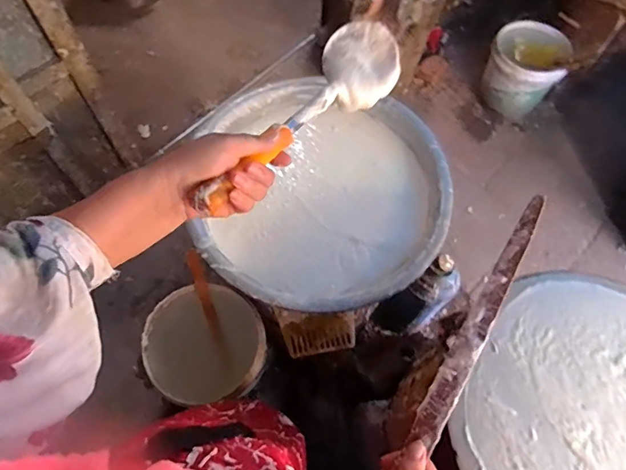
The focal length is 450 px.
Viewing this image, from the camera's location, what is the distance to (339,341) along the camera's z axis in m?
0.890

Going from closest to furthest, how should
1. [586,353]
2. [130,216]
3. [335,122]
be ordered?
[130,216] < [586,353] < [335,122]

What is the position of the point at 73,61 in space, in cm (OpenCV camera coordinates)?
(-62.9, -45.5, 114.6)

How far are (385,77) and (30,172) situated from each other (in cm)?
105.5

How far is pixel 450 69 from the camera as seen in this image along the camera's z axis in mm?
1899

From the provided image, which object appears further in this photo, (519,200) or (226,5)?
(226,5)

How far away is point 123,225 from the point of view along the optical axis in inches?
15.00

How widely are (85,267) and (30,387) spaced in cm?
9.6

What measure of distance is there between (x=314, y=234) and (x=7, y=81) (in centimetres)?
79.3

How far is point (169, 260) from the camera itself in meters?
1.478

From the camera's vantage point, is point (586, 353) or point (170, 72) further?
point (170, 72)

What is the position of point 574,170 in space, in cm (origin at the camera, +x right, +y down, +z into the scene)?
(95.7, -24.0, 170.1)

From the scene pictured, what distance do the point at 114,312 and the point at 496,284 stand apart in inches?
50.73

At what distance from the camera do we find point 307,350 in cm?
88.7

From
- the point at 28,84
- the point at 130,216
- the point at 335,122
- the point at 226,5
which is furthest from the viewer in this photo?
the point at 226,5

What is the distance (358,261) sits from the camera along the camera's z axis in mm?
829

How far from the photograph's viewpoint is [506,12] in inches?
79.66

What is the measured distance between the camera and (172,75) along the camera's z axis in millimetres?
1915

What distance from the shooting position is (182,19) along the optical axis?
1975 millimetres

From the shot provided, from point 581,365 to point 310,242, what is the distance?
45.9 cm

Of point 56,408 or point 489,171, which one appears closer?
point 56,408

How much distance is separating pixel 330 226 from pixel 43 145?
0.849 metres

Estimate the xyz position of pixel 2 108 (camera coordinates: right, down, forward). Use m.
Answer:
(-0.736, -0.301, 1.027)
